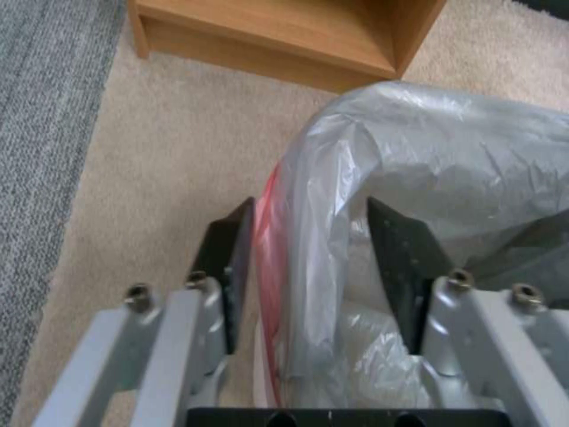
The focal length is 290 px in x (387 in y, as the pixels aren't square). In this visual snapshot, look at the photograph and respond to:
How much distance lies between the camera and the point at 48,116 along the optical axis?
37.0 cm

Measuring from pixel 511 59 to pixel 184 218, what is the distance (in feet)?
2.44

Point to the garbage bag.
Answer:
[415,148]

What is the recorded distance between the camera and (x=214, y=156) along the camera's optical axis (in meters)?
0.40

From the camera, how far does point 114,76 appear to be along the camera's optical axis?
1.334 ft

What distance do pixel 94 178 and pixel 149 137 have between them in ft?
0.25

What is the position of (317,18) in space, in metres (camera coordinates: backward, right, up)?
(-0.438, 0.050, 0.222)

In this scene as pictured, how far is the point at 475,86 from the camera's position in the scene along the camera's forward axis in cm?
58.7

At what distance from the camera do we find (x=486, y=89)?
0.59 metres

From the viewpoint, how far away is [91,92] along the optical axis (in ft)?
1.29

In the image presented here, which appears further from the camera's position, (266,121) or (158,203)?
(266,121)

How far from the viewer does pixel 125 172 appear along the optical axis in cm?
36.7

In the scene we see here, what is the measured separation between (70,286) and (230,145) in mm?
228

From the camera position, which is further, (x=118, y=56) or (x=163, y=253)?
(x=118, y=56)

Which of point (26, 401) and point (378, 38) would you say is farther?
point (378, 38)

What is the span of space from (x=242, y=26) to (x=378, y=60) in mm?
206

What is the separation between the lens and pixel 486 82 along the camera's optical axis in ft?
1.97

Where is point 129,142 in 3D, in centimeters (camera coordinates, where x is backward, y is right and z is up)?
(-38.1, -20.5, 7.1)
